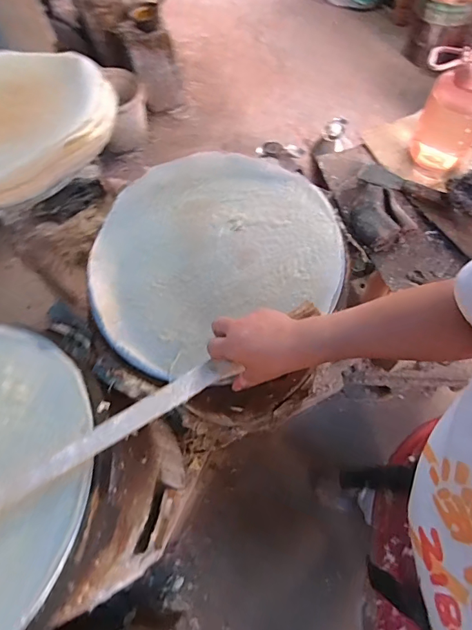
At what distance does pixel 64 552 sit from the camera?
479 millimetres

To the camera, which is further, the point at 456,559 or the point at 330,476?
the point at 330,476

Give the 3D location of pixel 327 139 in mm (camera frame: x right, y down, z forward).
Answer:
(312, -603, 1311)

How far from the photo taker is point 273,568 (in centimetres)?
125.8

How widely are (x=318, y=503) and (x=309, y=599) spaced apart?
0.743 feet

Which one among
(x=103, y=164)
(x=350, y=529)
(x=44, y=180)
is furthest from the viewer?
(x=103, y=164)

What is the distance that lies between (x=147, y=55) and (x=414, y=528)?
2.02 m

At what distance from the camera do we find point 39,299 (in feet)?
5.18

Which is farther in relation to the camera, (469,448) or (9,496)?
(9,496)

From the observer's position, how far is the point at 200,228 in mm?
634

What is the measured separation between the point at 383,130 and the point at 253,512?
1084 millimetres

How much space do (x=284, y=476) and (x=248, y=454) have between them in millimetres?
120

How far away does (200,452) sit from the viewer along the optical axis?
0.99 metres

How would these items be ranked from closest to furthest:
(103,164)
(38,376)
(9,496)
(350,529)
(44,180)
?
(9,496) < (38,376) < (44,180) < (350,529) < (103,164)

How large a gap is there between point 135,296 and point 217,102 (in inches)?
69.70

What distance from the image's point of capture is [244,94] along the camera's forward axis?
204.6 cm

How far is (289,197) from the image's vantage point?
639mm

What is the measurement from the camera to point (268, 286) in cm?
58.8

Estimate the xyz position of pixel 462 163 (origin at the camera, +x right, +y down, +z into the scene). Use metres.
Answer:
(0.458, -0.312, 0.772)

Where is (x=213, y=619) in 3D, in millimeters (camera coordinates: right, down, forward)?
(-49, 758, 1210)

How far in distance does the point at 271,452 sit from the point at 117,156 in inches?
59.30

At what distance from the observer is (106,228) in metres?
0.65

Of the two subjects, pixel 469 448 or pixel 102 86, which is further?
pixel 102 86
